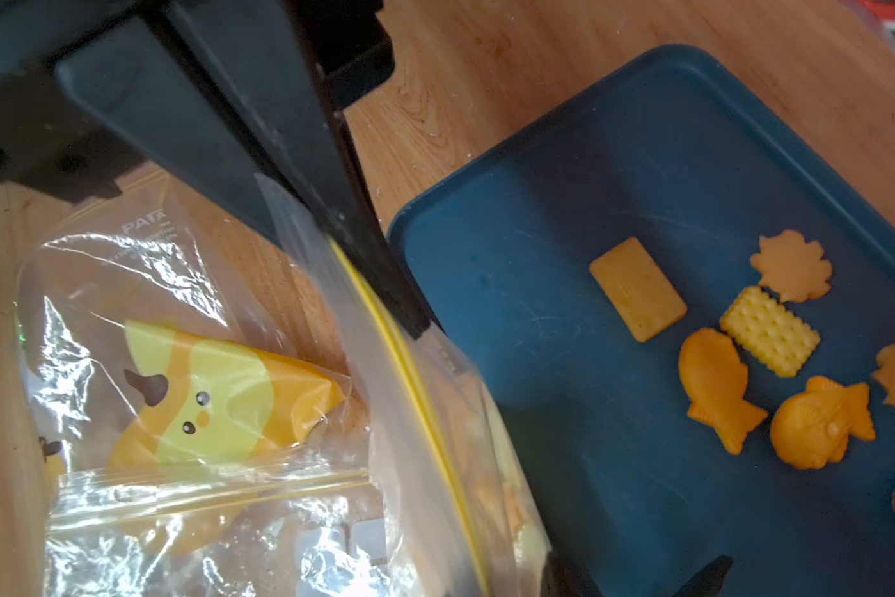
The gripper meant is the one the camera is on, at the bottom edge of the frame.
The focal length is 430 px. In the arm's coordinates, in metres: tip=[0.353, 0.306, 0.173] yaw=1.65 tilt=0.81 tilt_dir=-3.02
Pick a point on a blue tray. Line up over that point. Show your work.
Blue tray: pixel (663, 160)
Spot straight below the gripper: (514, 579)
Error right in the picture ≈ 0.096 m
Error up in the picture ≈ 0.221 m
Picture right, in the arm's axes = (cos(yaw), sin(yaw)) = (cos(1.65), sin(1.65)) = (-0.079, 0.997)
Picture up, in the arm's axes = (-sin(yaw), cos(yaw)) = (-0.997, -0.079)
Move = error right × picture right + error up × picture up = 0.096 × (-0.079, 0.997) + 0.221 × (-0.997, -0.079) = (-0.228, 0.078) m
New position = tip + move = (0.353, 0.306) + (-0.228, 0.078) = (0.125, 0.384) m
Distance to move = √((-0.228)² + 0.078²) = 0.241 m
Lined up to begin with (within 0.02 m)? 0.241 ≥ 0.02, so no
